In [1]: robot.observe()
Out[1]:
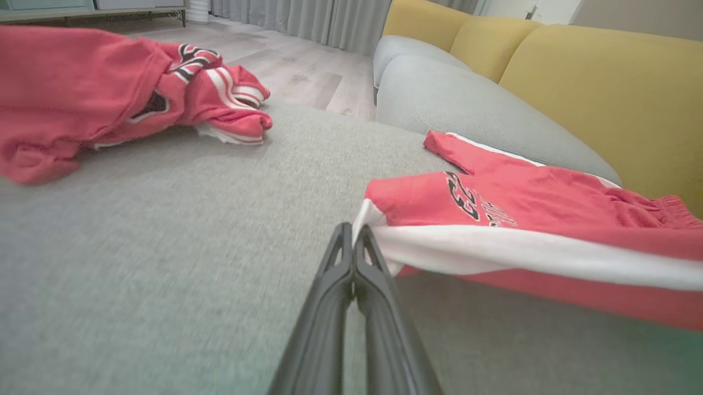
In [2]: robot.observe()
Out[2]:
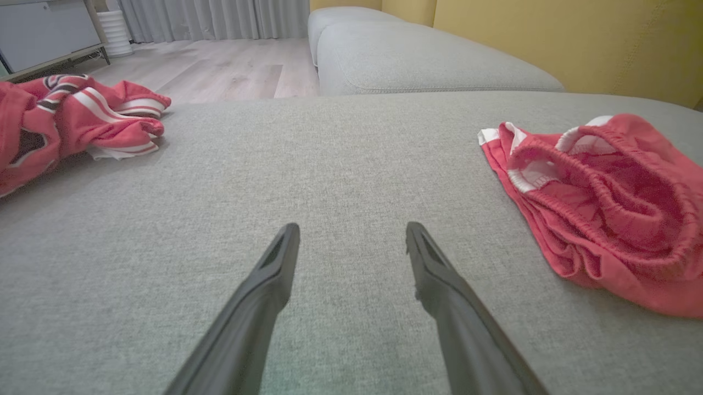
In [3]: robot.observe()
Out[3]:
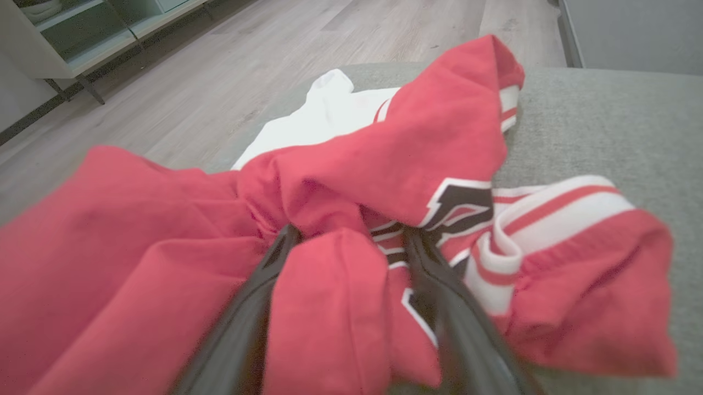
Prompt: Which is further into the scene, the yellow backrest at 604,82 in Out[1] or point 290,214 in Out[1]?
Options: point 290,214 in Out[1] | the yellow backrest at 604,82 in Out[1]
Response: the yellow backrest at 604,82 in Out[1]

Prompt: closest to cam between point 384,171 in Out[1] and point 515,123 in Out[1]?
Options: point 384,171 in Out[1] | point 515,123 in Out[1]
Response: point 384,171 in Out[1]

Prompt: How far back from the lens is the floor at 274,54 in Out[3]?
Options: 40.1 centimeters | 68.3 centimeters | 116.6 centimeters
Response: 116.6 centimeters

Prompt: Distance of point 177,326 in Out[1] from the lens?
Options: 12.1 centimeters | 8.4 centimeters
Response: 12.1 centimeters

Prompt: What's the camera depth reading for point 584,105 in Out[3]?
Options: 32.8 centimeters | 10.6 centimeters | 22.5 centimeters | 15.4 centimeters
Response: 15.4 centimeters

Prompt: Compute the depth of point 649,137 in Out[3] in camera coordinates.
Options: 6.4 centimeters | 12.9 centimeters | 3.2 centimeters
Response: 12.9 centimeters

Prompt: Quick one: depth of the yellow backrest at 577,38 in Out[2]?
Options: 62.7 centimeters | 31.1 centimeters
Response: 62.7 centimeters

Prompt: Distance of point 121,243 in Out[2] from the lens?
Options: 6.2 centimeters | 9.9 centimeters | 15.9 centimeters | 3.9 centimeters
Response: 15.9 centimeters

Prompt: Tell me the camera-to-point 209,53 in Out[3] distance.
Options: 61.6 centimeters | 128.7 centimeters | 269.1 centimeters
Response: 128.7 centimeters

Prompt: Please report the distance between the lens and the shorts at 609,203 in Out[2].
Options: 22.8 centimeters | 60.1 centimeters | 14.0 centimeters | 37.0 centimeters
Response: 14.0 centimeters

